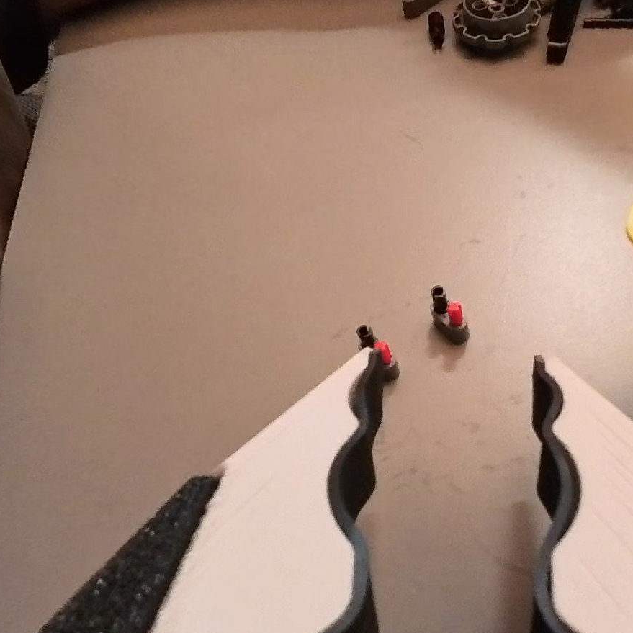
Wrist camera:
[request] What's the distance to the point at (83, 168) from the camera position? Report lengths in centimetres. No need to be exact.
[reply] 30 centimetres
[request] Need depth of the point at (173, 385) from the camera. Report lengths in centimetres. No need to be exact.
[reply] 22 centimetres
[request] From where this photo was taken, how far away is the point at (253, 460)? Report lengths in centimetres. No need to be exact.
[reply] 10 centimetres
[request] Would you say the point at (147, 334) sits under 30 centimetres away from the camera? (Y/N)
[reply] Y
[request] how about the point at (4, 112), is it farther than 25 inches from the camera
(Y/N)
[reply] N
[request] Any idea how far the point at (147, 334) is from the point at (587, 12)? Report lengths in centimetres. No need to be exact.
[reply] 25 centimetres
